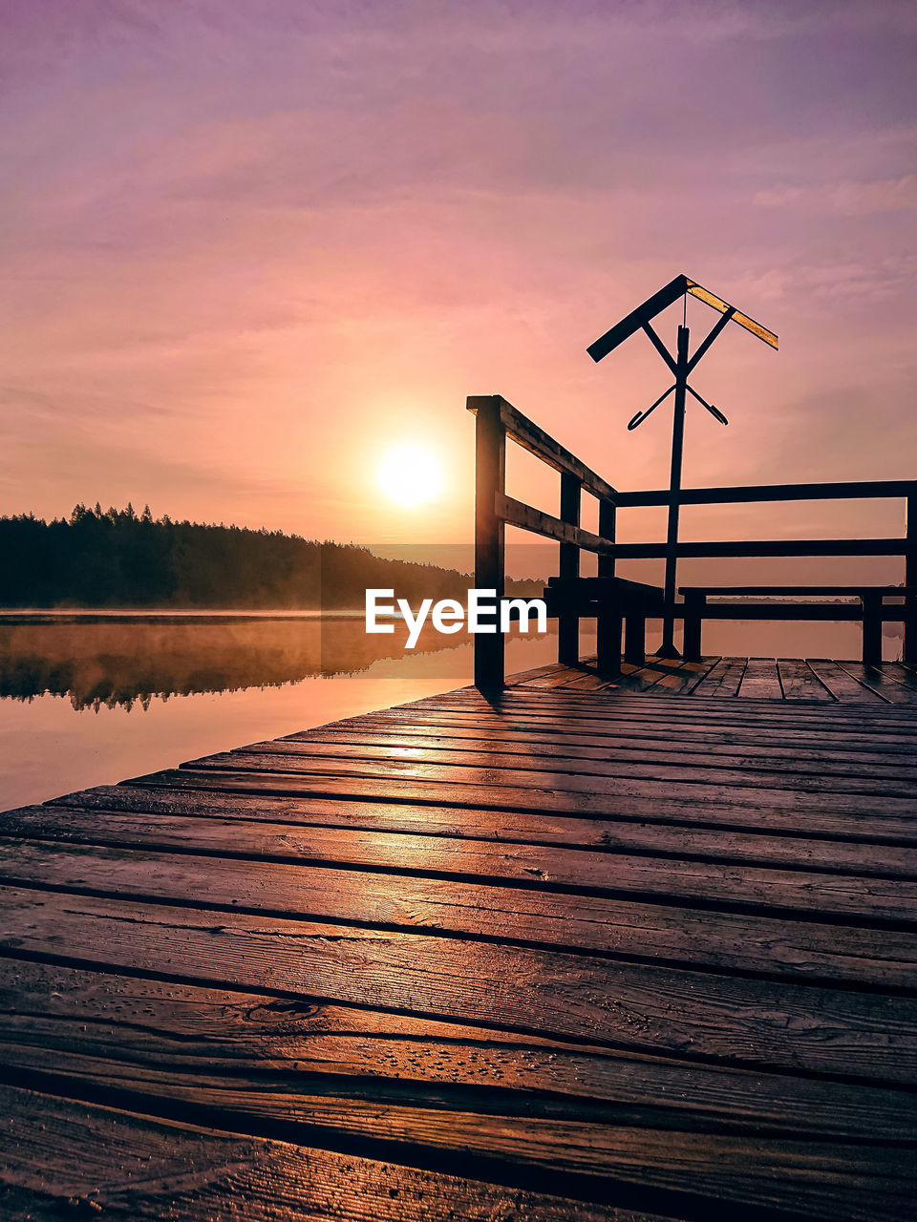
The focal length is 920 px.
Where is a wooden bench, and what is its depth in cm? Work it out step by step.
Location: (609, 614)
Edges: (549, 579), (646, 636)
Span in pixels = sqrt((646 - 549)^2 + (636 - 579)^2) = 113 px
True span ≈ 58.6 cm
Depth = focal length * true span / span in pixels = 920 * 58.6 / 113 = 477.1 cm
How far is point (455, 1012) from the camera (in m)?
1.66
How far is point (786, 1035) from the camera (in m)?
1.63
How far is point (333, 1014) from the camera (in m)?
1.66
